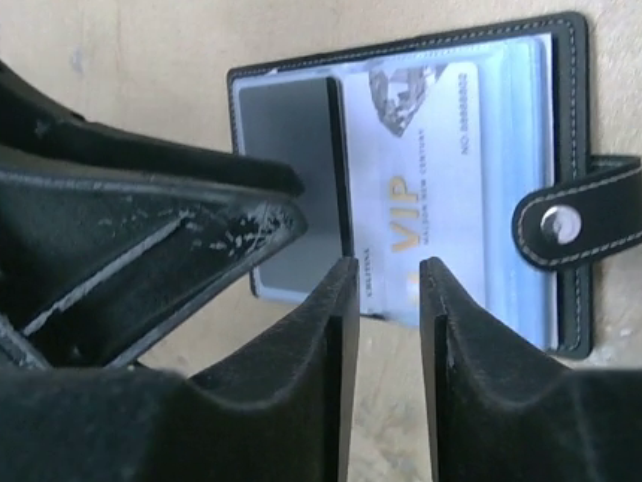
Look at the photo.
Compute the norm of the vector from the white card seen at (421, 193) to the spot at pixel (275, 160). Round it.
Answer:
Approximately 0.06 meters
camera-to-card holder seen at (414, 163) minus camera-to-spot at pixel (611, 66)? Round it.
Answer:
Approximately 0.04 meters
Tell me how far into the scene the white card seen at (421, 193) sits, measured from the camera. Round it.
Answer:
Approximately 0.19 meters
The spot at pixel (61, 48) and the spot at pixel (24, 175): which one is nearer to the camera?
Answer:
The spot at pixel (24, 175)
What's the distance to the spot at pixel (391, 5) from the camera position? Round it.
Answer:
Approximately 0.20 meters
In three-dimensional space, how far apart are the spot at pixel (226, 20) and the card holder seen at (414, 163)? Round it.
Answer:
Approximately 0.12 meters
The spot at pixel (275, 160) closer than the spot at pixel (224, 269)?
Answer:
Nope
